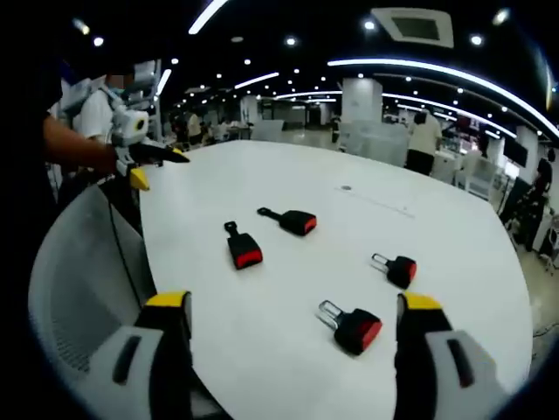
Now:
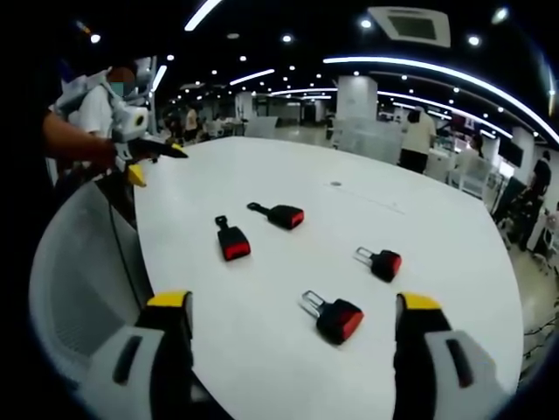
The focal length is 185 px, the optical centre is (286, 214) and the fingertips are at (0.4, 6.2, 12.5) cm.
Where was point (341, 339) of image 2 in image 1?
[361, 349]
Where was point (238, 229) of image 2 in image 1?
[248, 236]
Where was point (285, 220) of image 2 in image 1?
[297, 225]
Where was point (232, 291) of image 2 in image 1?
[244, 301]
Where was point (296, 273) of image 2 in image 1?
[311, 281]
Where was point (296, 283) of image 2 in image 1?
[311, 292]
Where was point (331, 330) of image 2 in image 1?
[350, 341]
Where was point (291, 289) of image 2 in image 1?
[306, 298]
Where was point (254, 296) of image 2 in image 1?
[268, 306]
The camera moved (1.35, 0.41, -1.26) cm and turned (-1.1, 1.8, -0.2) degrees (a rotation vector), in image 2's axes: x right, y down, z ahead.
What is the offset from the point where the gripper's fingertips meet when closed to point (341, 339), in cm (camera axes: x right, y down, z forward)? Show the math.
Same point in image 1: (361, 349)
Lens distortion: too large to triangulate
Depth by eye ≈ 17.4 cm
Right of the camera ≈ 6.5 cm
Down from the camera ≈ 14.6 cm
From the fingertips = (right, down, depth) − fingertips = (6.5, 14.6, 17.4) − (0.4, 6.2, 12.5) = (6.1, 8.4, 4.9) cm
Between the fingers? no
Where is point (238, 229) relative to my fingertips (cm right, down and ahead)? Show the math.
Same point in image 1: (248, 236)
Lens distortion: small
With the camera's turn undone = (248, 236) rotated by (1.1, -1.8, 0.2) degrees = (242, 232)
Parallax in x = 242 − 238 = 4 px, too small to triangulate
Depth by eye ≈ 35.2 cm
Right of the camera ≈ -9.6 cm
Down from the camera ≈ 3.0 cm
From the fingertips = (right, down, depth) − fingertips = (-9.6, 3.0, 35.2) − (0.4, 6.2, 12.5) = (-10.0, -3.2, 22.7) cm
Between the fingers? no
